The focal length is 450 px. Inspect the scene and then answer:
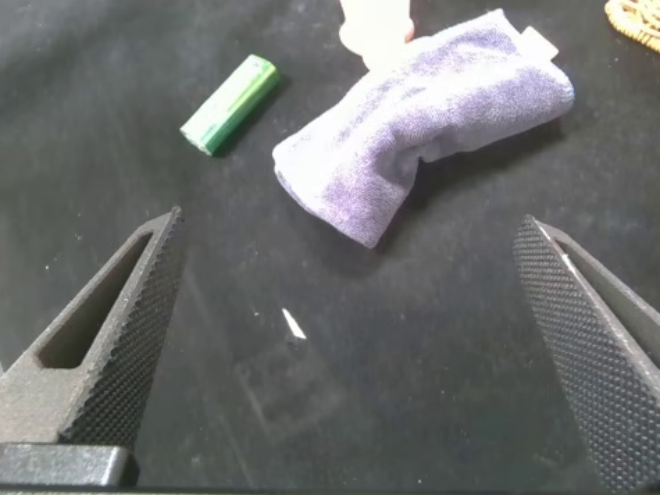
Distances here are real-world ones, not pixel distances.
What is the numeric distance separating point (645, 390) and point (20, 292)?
14.98 inches

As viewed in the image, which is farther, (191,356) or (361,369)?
(191,356)

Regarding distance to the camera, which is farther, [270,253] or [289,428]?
[270,253]

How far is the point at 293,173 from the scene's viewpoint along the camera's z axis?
0.276 meters

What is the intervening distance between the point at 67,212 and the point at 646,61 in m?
0.413

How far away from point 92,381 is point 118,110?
14.39 inches

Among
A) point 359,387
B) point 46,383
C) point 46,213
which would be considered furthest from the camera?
point 46,213

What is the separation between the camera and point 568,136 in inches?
10.59

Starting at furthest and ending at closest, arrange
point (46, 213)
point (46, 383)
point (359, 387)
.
1. point (46, 213)
2. point (359, 387)
3. point (46, 383)

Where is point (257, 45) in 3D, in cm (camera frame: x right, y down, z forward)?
(-6.0, -16.7, 37.0)

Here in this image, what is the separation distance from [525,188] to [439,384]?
0.401 ft

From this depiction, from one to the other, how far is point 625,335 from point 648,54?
10.83 inches

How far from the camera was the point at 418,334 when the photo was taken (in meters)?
0.245

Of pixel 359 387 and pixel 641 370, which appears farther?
pixel 359 387

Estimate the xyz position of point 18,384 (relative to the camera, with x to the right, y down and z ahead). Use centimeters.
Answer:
(-5.1, 2.2, 7.1)

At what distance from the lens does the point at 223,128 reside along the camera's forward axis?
324 mm

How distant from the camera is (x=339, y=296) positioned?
0.870ft

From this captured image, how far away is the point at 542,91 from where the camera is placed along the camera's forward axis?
0.255 m

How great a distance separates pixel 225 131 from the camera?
32.6cm

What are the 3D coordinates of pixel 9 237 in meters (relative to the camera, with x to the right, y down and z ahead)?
(-0.259, -0.008, 0.354)

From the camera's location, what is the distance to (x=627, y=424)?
0.257 feet

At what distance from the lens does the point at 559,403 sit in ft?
0.706

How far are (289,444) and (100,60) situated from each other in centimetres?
38.2
